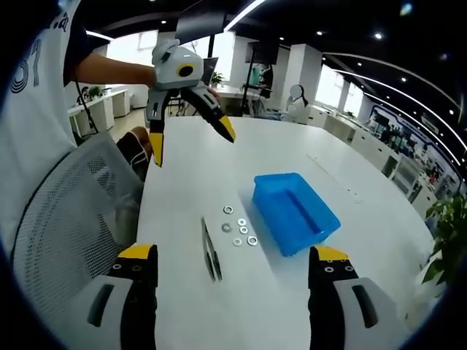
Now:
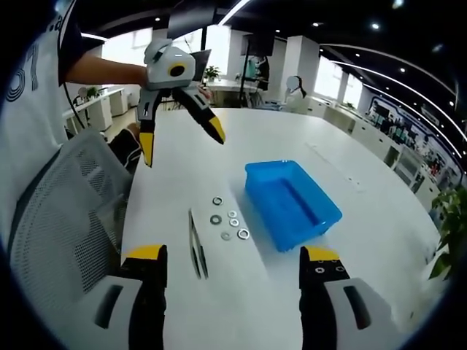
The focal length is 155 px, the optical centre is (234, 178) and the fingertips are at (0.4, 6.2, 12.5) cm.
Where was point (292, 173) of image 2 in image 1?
[296, 184]
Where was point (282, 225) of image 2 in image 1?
[288, 233]
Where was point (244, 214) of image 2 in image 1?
[253, 222]
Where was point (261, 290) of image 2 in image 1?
[269, 292]
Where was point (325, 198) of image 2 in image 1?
[326, 208]
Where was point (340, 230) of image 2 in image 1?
[339, 238]
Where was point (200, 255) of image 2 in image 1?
[214, 260]
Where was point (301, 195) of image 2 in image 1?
[304, 206]
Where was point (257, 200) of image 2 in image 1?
[264, 210]
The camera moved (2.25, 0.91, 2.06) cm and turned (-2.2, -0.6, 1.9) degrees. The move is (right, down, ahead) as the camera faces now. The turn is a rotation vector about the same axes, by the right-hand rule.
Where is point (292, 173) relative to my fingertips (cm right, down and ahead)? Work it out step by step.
In image 1: (296, 184)
Lens distortion: small
With the camera's turn undone = (296, 184) rotated by (2.2, 0.6, -1.9) degrees = (298, 176)
Parallax in x = 298 - 292 = 6 px, too small to triangulate
Depth by eye ≈ 32.6 cm
Right of the camera ≈ 12.9 cm
Down from the camera ≈ -1.2 cm
From the fingertips = (right, down, depth) - fingertips = (12.9, -1.2, 32.6) - (0.4, 6.2, 12.5) = (12.5, -7.4, 20.1) cm
Would closing now pinch that exact spot? no
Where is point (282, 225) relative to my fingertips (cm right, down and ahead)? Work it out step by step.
In image 1: (288, 233)
Lens distortion: too large to triangulate
Depth by eye ≈ 19.6 cm
Right of the camera ≈ 6.5 cm
Down from the camera ≈ 6.4 cm
From the fingertips = (right, down, depth) - fingertips = (6.5, 6.4, 19.6) - (0.4, 6.2, 12.5) = (6.1, 0.2, 7.1) cm
Would closing now pinch that exact spot? no
